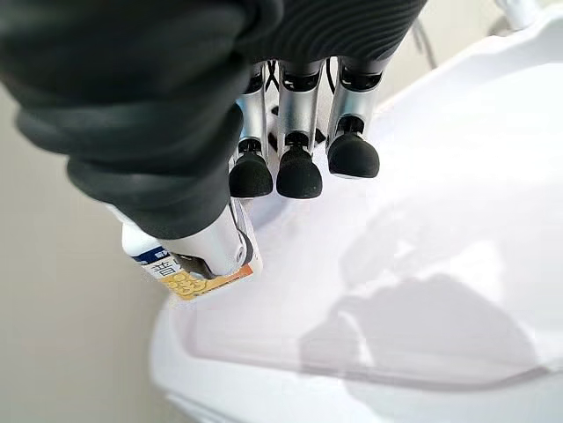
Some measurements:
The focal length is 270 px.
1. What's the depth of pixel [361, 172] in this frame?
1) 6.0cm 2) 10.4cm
2
